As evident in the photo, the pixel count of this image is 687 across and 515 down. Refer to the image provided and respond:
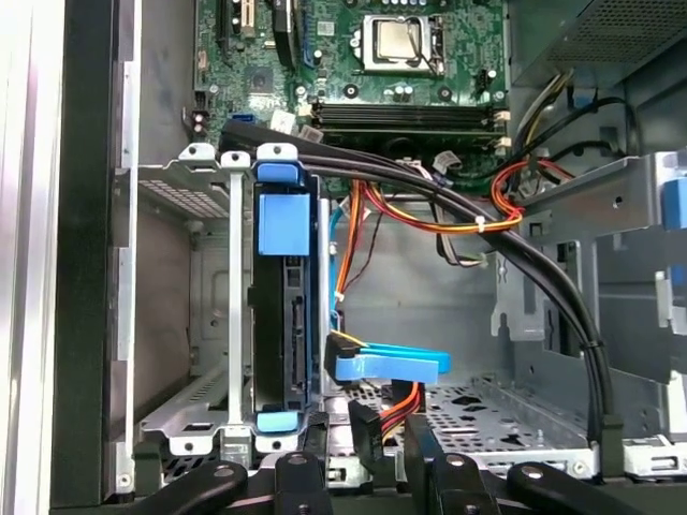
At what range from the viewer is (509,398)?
263 mm

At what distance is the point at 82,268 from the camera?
0.522 ft

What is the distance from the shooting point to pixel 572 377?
253 mm

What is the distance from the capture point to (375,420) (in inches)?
6.16

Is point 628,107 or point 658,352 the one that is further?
point 628,107

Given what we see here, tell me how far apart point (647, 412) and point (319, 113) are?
27.1 cm

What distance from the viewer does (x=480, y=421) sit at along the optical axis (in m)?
0.244

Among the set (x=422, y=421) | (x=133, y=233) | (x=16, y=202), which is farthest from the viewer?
(x=16, y=202)

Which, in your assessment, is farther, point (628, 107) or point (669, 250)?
point (628, 107)

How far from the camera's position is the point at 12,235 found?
1.076ft

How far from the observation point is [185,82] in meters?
0.301

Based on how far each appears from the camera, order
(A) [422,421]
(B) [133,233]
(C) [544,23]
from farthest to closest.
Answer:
(C) [544,23]
(B) [133,233]
(A) [422,421]

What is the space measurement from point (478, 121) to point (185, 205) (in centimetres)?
22.6

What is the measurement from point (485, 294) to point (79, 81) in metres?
0.299

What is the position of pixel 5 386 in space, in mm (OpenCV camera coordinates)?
(-258, 95, 321)

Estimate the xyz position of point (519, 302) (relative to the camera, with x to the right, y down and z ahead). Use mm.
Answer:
(118, 26, 285)

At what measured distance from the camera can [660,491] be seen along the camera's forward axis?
0.550 ft

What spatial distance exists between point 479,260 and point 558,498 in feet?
0.730

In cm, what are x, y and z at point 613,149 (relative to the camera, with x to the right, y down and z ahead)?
(22.2, -9.3, 34.6)

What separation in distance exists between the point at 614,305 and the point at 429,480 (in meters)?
0.158

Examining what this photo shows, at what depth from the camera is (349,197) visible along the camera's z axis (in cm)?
27.1

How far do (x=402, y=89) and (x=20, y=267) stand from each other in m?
0.327
